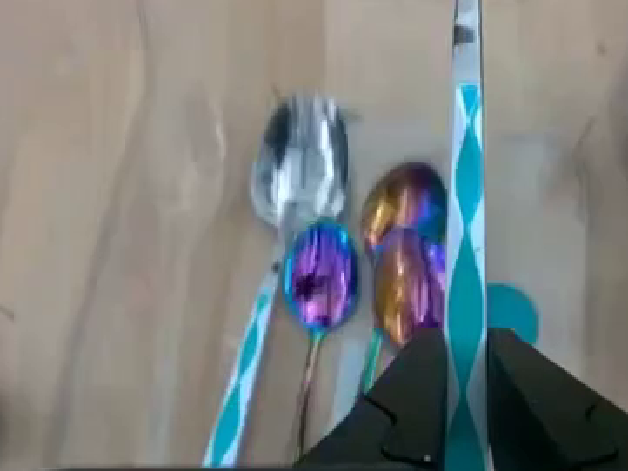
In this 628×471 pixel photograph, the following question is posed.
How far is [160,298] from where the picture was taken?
0.824ft

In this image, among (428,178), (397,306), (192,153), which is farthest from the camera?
(192,153)

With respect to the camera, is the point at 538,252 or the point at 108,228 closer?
the point at 538,252

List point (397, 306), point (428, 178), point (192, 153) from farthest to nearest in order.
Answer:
1. point (192, 153)
2. point (428, 178)
3. point (397, 306)

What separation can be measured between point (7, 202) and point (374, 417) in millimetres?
259

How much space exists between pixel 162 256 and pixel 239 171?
0.166ft

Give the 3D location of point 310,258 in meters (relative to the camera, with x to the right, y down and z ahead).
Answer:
(0.000, 0.009, 0.225)

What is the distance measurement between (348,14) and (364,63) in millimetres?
30

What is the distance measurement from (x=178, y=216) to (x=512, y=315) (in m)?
0.153

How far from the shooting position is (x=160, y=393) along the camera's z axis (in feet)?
0.778

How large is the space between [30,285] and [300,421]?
0.439ft

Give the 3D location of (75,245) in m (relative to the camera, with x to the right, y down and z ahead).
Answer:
(-0.103, 0.005, 0.266)

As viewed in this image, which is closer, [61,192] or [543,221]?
[543,221]

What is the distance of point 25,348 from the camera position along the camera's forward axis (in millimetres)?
254

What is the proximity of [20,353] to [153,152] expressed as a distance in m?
0.103

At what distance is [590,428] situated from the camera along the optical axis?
60mm

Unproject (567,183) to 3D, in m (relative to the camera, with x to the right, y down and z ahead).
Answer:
(0.113, -0.023, 0.234)

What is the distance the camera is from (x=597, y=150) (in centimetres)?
23.7

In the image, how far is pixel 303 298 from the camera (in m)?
0.224

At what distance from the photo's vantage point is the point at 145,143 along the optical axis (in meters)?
0.278

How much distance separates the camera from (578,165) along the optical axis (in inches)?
9.30

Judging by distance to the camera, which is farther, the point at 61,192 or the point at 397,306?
the point at 61,192

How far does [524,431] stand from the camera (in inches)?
2.69
